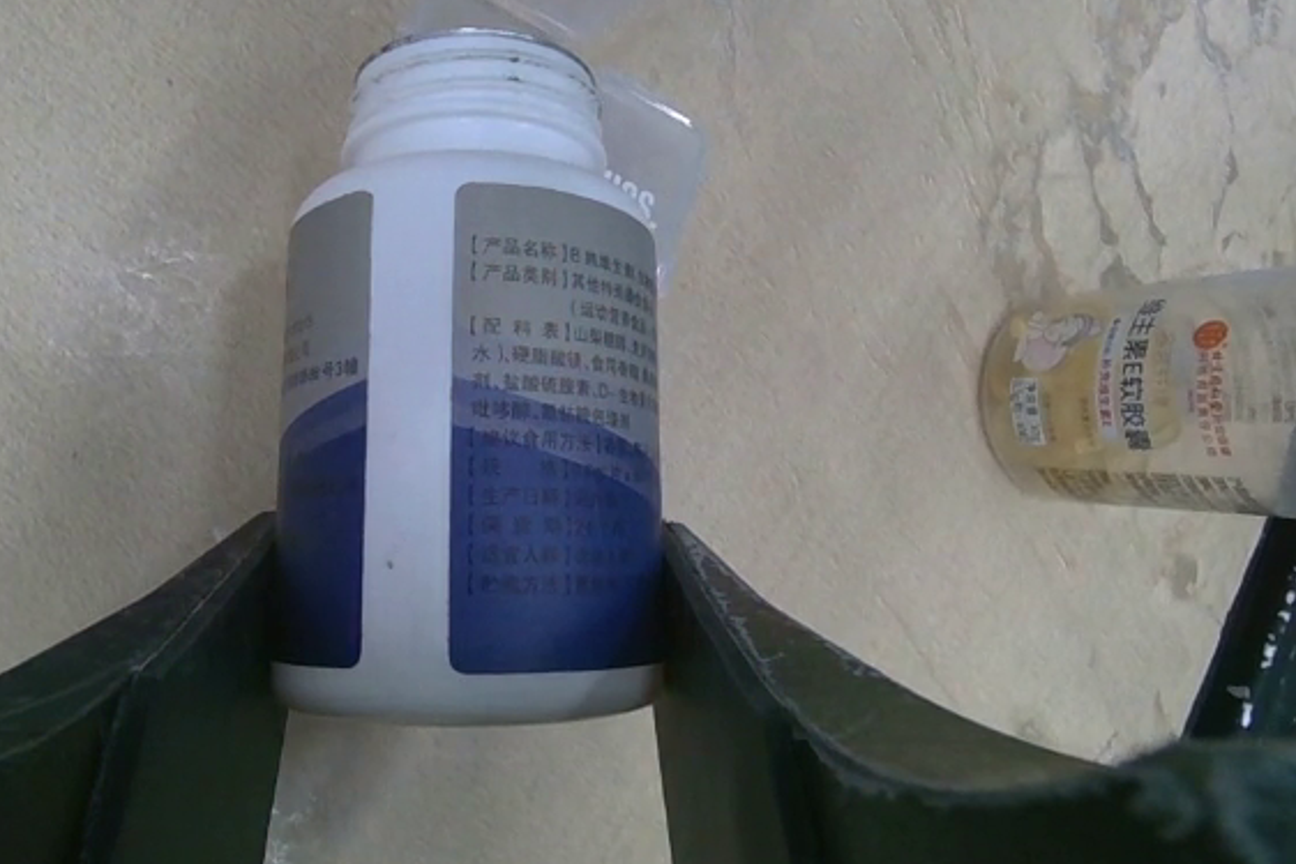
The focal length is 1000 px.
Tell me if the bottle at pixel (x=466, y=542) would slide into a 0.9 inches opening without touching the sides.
no
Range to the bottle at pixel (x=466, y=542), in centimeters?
It's roughly 10.8 centimeters from the lens.
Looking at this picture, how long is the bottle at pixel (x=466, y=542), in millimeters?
close to 83 millimeters
